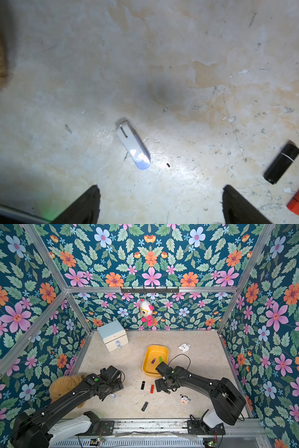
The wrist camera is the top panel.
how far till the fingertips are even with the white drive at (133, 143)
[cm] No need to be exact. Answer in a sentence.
Projected onto the approach axis, the distance from the fingertips to the white drive at (133, 143) comes to 6 centimetres.

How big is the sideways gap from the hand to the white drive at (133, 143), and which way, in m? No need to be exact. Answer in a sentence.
To be in line with the white drive at (133, 143), the fingertips should slide 0.04 metres to the left.

